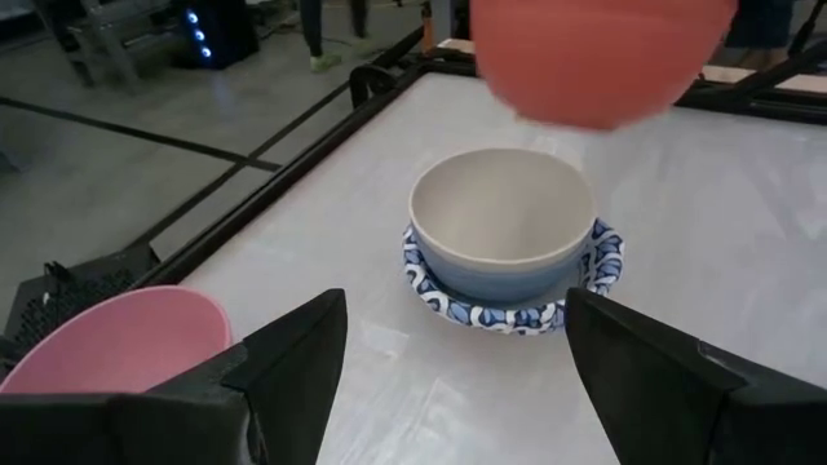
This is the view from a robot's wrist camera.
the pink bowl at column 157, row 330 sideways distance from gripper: 8.7in left
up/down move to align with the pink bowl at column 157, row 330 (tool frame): 5.2in down
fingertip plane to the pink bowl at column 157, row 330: 7.6in
